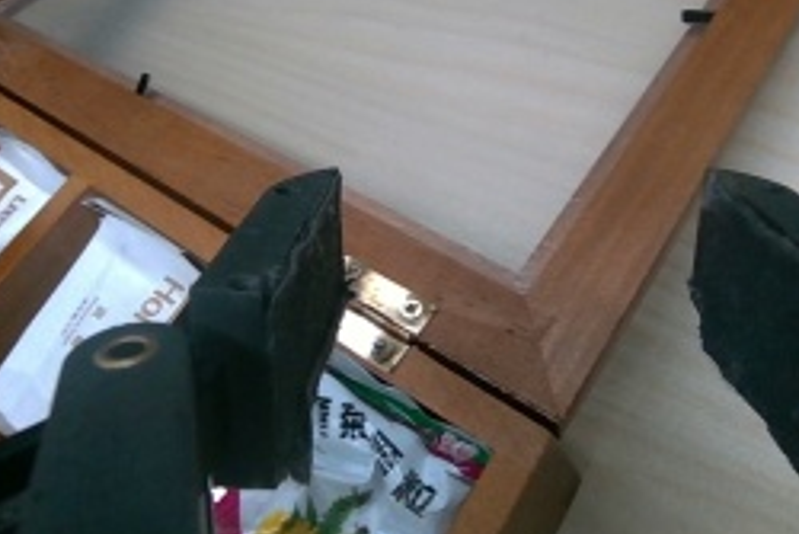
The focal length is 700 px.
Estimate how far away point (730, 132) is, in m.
0.150
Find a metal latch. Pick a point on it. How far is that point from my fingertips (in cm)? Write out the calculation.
Where the fingertips would meet: at (513, 212), depth ≈ 11.2 cm
Metal latch: at (388, 314), depth ≈ 13.2 cm
Ahead = object depth − fingertip depth = 13.2 − 11.2 = 2.0 cm
Right of the fingertips ≈ -2.2 cm
Down from the fingertips ≈ 2.1 cm
Total distance = √(ahead² + right² + down²) = √(2.0² + (-2.2)² + 2.1²) = 3.6 cm
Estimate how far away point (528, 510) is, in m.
0.117
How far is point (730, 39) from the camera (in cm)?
16.8
